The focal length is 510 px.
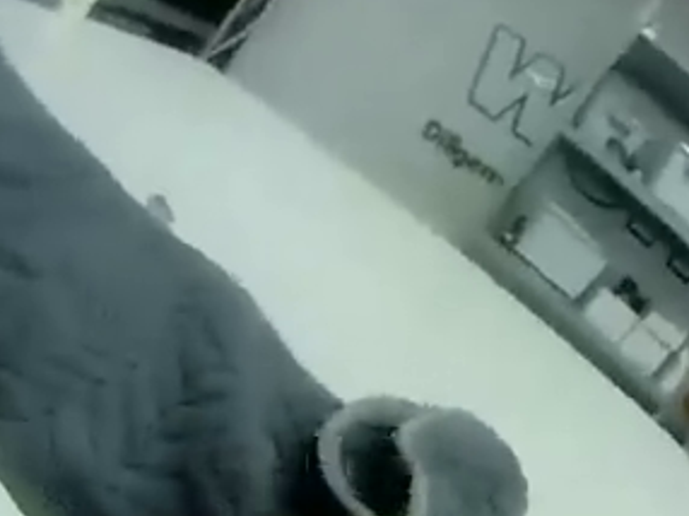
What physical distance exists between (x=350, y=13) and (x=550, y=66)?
42.71 inches

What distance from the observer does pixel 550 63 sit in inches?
92.48

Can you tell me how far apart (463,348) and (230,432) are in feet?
1.161

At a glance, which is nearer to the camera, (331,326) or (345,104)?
(331,326)

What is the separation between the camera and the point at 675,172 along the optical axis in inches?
64.08

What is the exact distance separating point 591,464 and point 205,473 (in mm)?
414

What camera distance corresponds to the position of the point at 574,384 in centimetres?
64.9

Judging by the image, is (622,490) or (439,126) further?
(439,126)

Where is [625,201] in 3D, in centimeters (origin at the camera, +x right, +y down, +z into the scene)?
(138.8, -30.9, 226.5)

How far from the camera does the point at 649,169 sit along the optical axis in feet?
5.753

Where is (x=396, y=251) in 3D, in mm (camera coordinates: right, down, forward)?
(66, -8, 645)

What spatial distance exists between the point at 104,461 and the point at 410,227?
75.5 centimetres

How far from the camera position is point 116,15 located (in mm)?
2039

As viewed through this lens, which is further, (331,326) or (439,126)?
(439,126)

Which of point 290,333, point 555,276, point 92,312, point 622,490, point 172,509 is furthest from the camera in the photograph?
point 555,276

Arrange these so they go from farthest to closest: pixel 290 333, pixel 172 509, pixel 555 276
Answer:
pixel 555 276
pixel 290 333
pixel 172 509

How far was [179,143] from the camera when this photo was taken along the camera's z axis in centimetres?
48.7

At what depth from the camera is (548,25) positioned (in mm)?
2319

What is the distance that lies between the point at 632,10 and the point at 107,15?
2594 mm

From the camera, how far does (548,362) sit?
660 mm

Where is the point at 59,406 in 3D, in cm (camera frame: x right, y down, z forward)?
(-9.2, 4.5, 14.0)

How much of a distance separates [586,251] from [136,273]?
214.7cm

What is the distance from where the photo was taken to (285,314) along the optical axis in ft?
1.048
